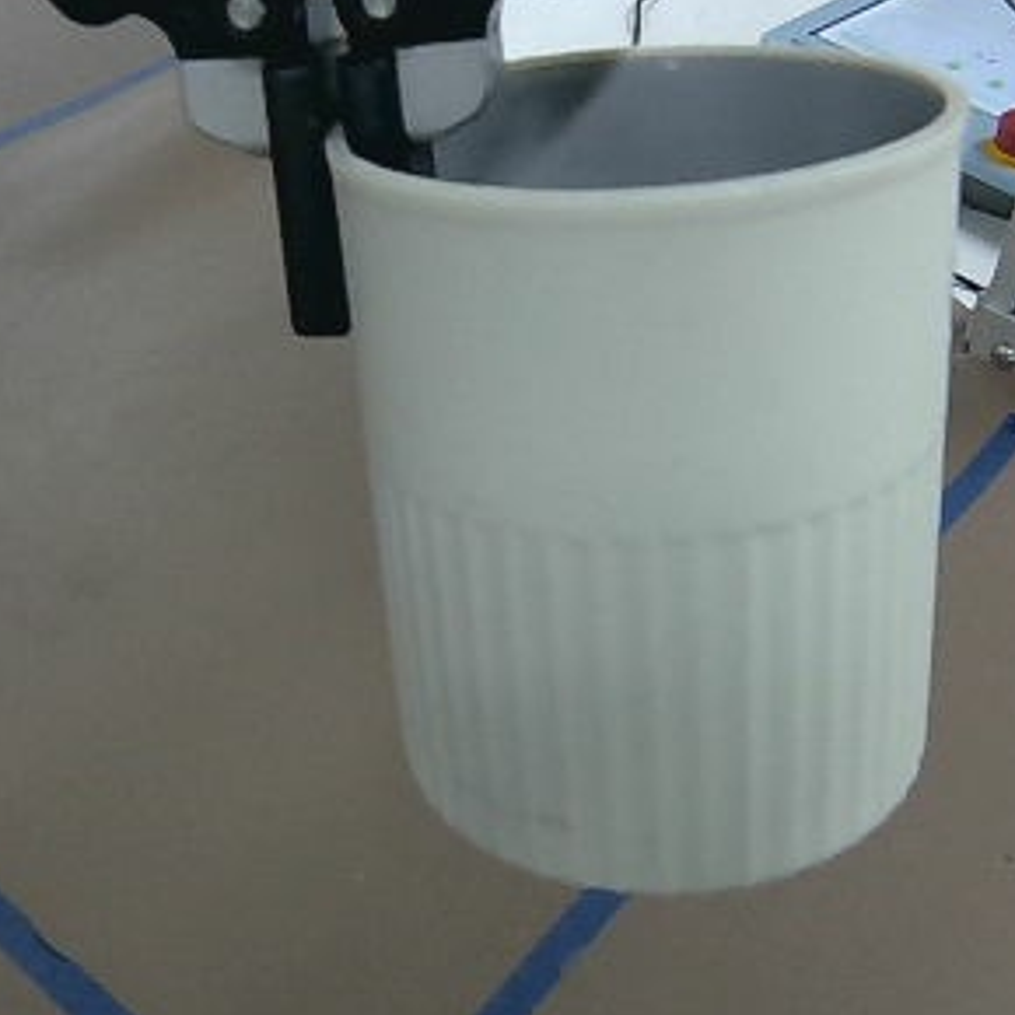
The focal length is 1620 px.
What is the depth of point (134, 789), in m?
0.427
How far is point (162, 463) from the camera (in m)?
0.526
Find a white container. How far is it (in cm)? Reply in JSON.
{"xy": [561, 355], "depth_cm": 22.4}
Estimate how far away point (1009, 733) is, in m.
0.457
